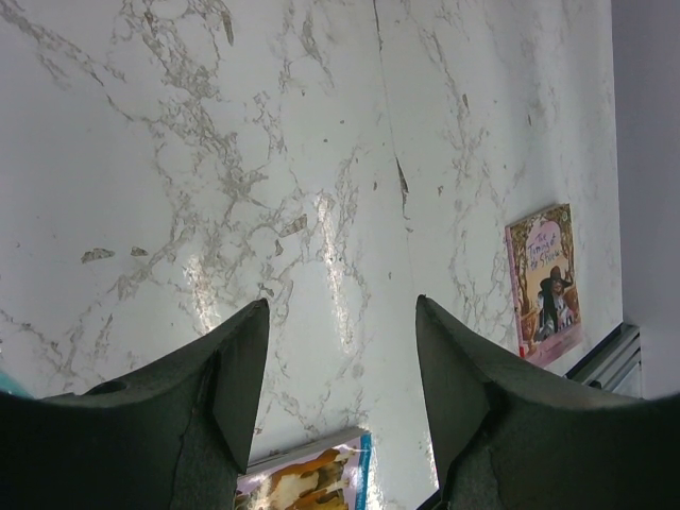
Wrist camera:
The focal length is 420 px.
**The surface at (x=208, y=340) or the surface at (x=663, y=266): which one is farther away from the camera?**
The surface at (x=663, y=266)

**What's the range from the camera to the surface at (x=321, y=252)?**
~12.6 inches

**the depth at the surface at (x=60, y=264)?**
~8.5 inches

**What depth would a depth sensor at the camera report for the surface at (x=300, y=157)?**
~12.0 inches

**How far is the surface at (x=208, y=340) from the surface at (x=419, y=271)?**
~12.0 inches

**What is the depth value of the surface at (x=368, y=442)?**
~13.3 inches

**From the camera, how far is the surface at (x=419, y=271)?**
~15.4 inches

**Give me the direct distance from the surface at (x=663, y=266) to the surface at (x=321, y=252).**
~28.0 inches

